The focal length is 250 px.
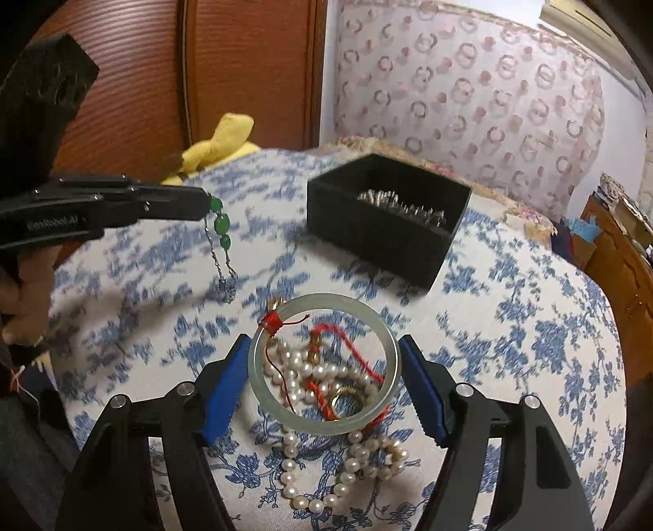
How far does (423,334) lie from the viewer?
16.8 cm

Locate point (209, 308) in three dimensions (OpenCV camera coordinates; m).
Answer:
(-0.088, 0.025, 0.177)

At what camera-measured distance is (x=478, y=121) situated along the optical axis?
4.539ft

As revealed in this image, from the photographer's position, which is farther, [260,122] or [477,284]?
[260,122]

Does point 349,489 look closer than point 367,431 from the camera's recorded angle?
Yes

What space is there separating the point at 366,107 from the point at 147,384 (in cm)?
231.4

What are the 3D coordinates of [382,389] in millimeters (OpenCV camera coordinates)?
(25, 50, 100)

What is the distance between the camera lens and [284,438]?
0.373 ft

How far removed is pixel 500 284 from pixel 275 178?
322 mm

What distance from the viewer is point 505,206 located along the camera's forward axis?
992mm

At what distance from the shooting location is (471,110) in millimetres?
1363

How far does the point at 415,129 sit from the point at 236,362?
217.8cm

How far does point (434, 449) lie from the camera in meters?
0.11

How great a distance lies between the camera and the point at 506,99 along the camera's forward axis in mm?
1135

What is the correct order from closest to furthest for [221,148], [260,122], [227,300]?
[227,300] < [221,148] < [260,122]

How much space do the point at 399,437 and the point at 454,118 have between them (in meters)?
2.12

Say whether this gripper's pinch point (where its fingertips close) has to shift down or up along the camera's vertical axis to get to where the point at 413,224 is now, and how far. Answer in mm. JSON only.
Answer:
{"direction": "up", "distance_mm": 72}

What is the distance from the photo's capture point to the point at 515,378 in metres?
0.14

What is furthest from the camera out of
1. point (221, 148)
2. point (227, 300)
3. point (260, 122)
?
point (260, 122)

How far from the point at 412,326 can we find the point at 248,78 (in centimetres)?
109.1

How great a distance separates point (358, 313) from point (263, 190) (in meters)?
0.25

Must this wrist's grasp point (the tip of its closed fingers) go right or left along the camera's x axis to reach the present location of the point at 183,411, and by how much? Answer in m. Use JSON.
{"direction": "left", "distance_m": 0.045}

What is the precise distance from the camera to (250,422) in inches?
4.79

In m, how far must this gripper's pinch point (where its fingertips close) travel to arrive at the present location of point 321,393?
0.03

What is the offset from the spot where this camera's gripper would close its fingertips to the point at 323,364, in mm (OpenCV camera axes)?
(-2, 13, 7)

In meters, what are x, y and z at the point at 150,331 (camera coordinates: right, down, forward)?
(-0.135, 0.043, 0.157)

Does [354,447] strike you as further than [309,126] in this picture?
No
